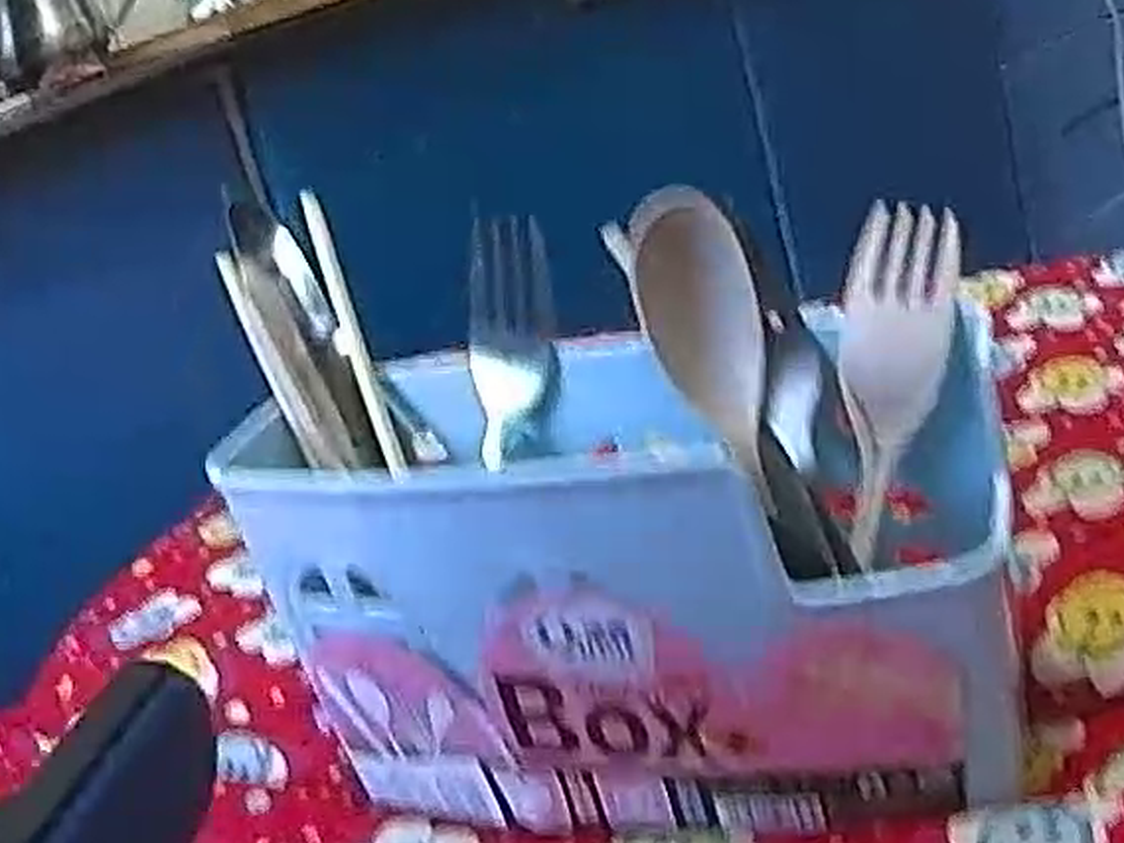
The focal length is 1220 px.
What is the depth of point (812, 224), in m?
1.192
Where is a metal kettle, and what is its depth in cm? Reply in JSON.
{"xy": [50, 24], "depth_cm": 105.1}
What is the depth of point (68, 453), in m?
0.752
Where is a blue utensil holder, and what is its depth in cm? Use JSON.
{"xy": [577, 640], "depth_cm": 26.9}
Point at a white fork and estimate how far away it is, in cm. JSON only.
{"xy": [895, 336], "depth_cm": 28.5}
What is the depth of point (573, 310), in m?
1.018
